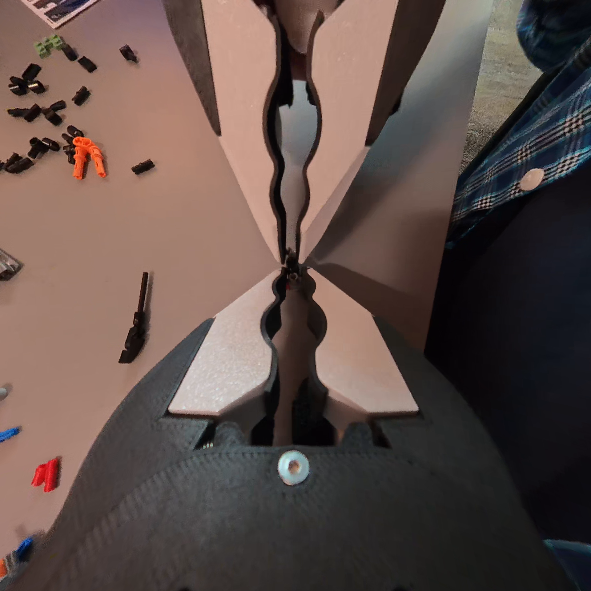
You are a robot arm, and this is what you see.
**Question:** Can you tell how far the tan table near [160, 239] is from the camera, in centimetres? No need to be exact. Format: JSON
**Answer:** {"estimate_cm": 18}

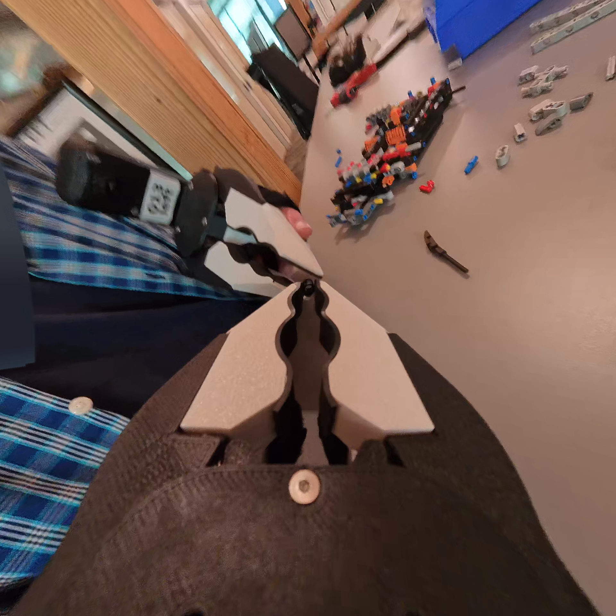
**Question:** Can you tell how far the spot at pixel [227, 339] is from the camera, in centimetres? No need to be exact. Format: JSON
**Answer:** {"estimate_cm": 9}

